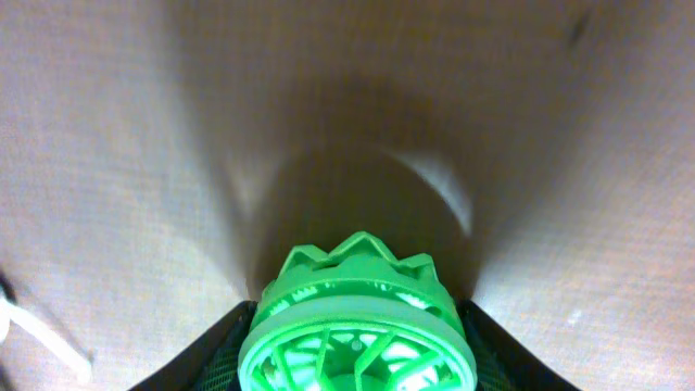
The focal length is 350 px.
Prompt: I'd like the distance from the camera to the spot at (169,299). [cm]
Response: 9.9 cm

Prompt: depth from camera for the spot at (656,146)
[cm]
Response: 6.7 cm

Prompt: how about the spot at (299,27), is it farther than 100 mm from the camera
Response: no

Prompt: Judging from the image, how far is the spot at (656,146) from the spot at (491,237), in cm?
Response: 3.5 cm

